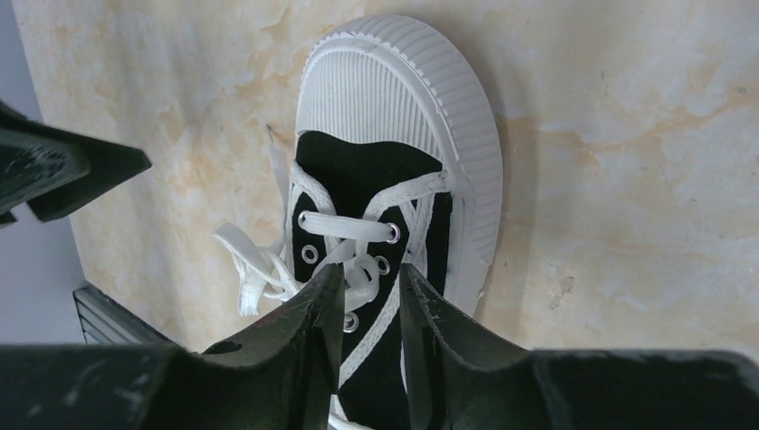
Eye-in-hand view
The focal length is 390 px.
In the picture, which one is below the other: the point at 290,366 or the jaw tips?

the point at 290,366

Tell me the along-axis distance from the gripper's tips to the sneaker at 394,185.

2.9 cm

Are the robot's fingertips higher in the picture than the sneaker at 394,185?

no

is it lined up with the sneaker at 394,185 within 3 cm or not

yes

